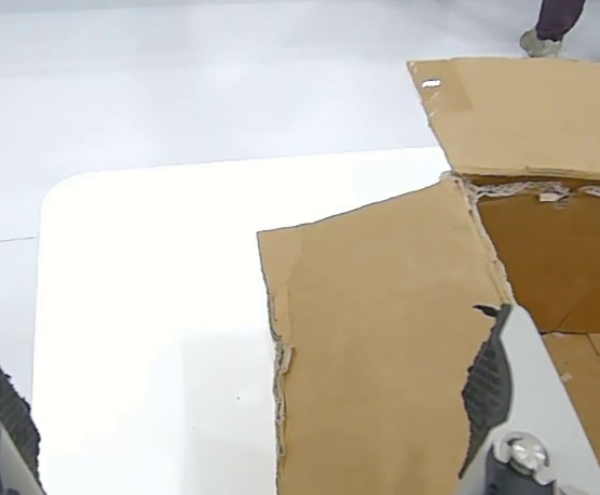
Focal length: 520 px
Q1. Is the spot at pixel <113, 29> nearer to the point the photo was taken from than the spot at pixel <301, 236>?
A1. no

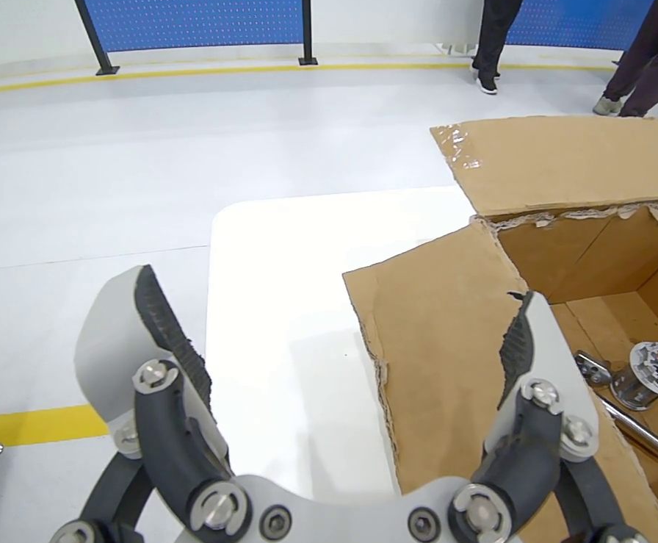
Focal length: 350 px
Q2. Is the flange at <653, 375> nearer to the point the photo was taken from than the spot at pixel <326, 60>?
A2. yes

